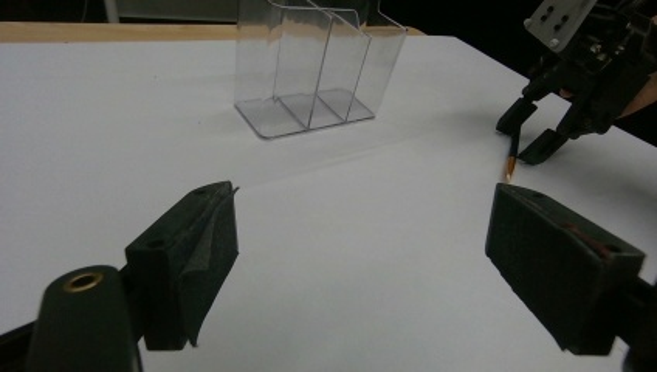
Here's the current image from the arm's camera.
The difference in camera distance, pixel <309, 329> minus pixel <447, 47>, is -0.410 meters.
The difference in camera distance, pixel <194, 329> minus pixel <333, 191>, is -0.169 meters.
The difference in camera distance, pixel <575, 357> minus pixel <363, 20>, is -0.117 meters.
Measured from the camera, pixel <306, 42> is 0.225 meters away.
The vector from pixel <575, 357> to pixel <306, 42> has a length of 0.249 meters.
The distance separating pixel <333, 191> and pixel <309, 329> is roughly 0.103 meters.
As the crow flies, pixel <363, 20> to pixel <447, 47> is 0.332 meters.
